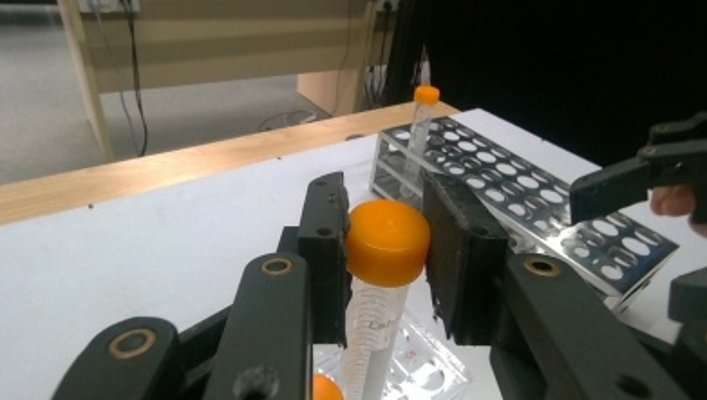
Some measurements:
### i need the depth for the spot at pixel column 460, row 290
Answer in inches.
It's 3.2 in away.

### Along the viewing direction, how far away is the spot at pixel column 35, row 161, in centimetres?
Close to 155.9 cm.

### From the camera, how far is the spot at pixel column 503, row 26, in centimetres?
Depth: 125.7 cm.

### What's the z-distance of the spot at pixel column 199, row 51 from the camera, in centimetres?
Maybe 144.7 cm.

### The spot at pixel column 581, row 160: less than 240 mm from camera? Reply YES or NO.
NO.

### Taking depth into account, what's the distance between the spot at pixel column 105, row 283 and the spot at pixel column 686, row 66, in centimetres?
approx 116.9 cm

